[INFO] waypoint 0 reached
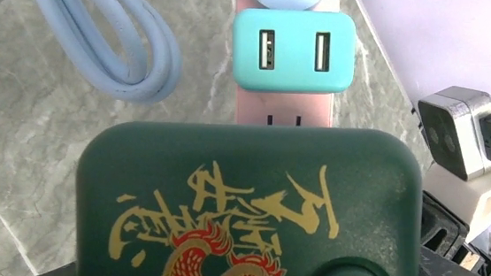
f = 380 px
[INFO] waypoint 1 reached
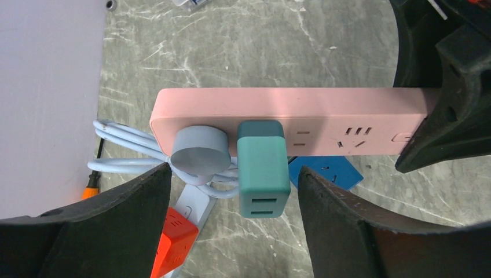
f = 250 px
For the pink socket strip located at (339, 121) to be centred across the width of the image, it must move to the left.
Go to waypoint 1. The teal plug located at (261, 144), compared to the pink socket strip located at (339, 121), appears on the left side in the image.
